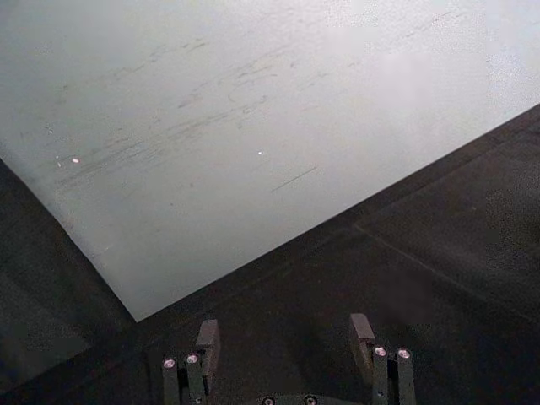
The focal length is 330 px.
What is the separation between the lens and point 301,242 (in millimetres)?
430

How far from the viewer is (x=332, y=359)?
10.69 inches

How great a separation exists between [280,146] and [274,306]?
0.441m

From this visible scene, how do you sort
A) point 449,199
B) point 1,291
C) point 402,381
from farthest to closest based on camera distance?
point 1,291, point 449,199, point 402,381

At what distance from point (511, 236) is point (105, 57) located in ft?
2.105

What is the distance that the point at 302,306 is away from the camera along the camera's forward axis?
33.4 centimetres

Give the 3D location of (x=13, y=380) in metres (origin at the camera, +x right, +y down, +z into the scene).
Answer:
(-0.390, 0.278, 0.501)

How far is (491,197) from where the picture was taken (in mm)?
375

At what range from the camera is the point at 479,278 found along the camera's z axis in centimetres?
29.1

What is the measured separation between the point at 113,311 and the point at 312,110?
58.6cm

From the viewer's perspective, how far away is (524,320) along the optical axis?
0.810ft

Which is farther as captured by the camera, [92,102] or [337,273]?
[92,102]

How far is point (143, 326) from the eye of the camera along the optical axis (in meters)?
0.403

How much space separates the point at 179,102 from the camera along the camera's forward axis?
0.632m

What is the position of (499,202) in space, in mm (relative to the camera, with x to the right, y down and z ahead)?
(253, 5, 365)

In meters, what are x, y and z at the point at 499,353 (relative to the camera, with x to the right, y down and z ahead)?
(0.161, 0.110, 0.232)

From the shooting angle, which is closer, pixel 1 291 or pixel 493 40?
pixel 1 291

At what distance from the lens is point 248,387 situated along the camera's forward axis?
0.278 meters

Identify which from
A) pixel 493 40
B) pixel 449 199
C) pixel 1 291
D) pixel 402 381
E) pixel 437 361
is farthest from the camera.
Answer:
pixel 493 40

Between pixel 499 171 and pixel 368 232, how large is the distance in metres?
0.184

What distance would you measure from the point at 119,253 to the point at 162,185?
0.168m

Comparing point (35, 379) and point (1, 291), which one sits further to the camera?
point (1, 291)

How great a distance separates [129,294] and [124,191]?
22.9 centimetres
